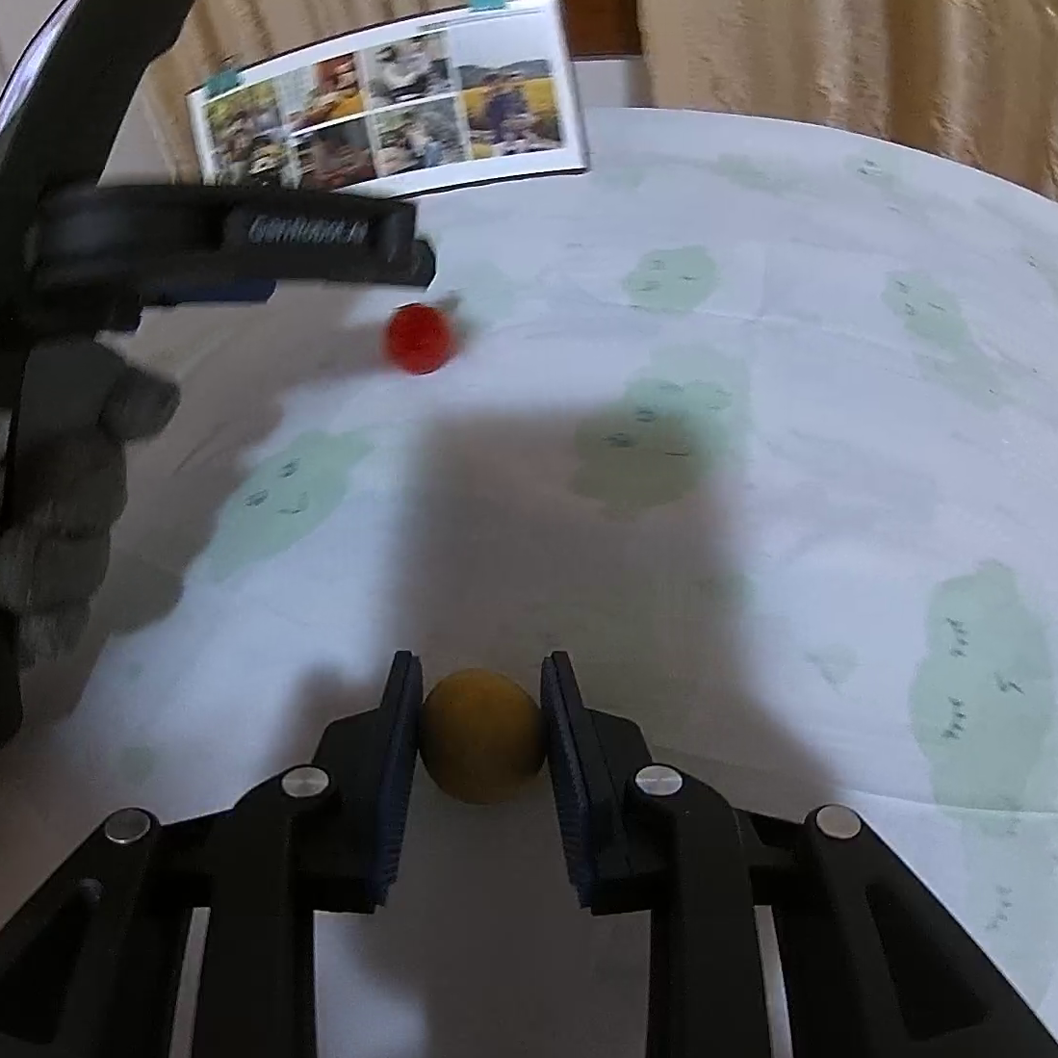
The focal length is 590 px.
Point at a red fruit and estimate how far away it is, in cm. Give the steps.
Location: (421, 346)
Endpoints: (385, 338), (452, 338)
Apparent size = 452 - 385 = 67 px
Actual size: about 2.5 cm
Distance = focal length * actual size / apparent size = 590 * 2.5 / 67 = 22.0 cm
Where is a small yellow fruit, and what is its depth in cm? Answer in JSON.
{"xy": [479, 733], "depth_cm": 10.5}
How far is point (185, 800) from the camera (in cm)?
12.8
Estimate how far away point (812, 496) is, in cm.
15.1
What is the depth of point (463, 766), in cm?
10.5
